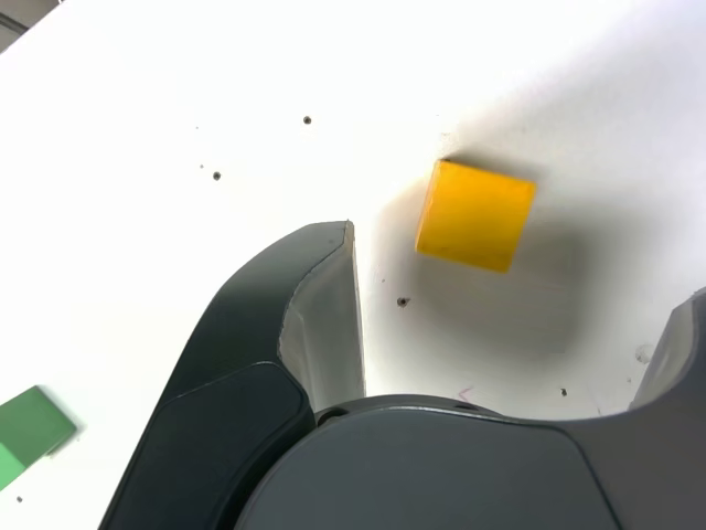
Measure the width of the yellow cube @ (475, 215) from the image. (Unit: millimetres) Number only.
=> 43
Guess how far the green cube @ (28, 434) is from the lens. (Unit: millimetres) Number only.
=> 266
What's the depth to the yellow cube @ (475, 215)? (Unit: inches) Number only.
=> 7.3
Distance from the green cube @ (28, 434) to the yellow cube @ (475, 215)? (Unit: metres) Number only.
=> 0.295
